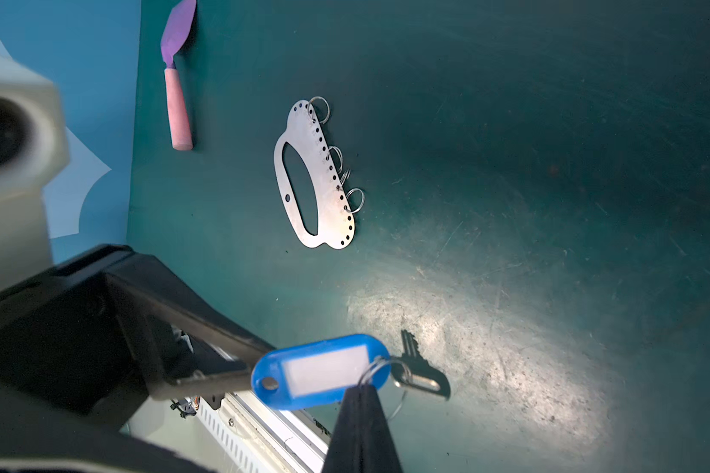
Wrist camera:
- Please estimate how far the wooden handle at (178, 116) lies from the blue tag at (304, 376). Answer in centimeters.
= 43.3
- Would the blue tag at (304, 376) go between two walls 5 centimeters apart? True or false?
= true
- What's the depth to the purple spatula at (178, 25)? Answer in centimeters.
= 40.9
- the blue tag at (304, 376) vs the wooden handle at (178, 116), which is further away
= wooden handle
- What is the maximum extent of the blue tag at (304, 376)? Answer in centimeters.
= 4.2
